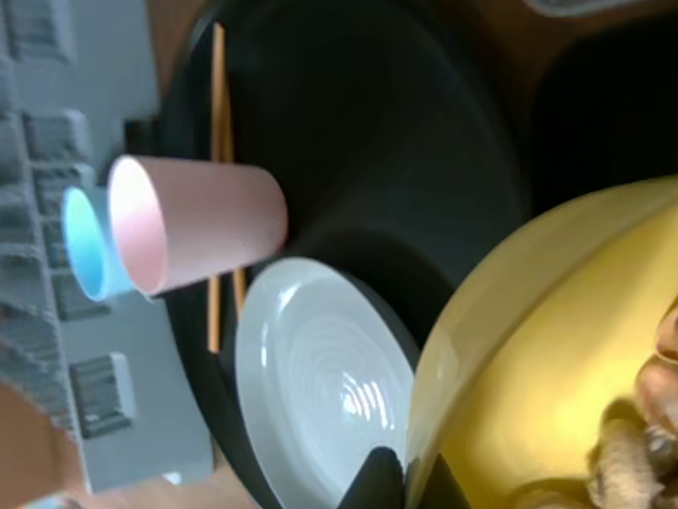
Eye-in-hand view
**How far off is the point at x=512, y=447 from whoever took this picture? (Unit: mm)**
122 millimeters.

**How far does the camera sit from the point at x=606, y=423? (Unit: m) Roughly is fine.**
0.12 meters.

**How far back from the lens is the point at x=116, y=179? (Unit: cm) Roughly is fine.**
33 centimeters.

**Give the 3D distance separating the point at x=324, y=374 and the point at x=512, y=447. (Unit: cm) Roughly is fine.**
23 centimeters.

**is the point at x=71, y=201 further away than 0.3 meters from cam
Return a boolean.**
True

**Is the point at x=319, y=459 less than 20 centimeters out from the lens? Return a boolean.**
False

